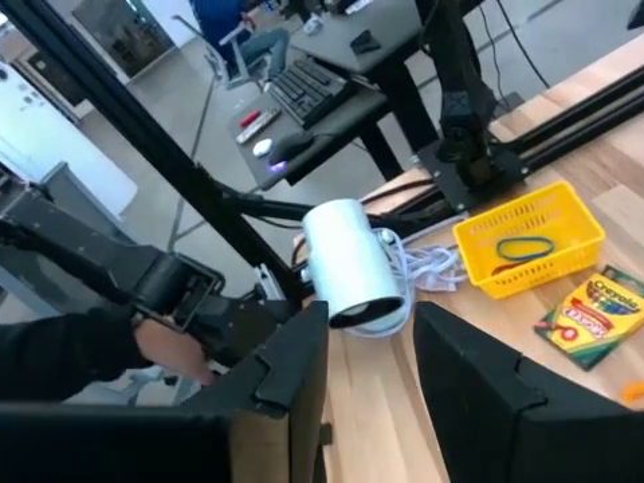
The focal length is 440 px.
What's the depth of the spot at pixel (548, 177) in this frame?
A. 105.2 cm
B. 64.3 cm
B
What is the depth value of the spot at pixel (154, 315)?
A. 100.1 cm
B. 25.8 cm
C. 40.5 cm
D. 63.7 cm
C
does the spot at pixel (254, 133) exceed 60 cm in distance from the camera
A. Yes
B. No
A
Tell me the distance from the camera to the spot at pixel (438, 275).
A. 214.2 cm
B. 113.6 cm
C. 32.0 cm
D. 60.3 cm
D
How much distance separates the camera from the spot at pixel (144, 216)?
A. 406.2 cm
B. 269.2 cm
A
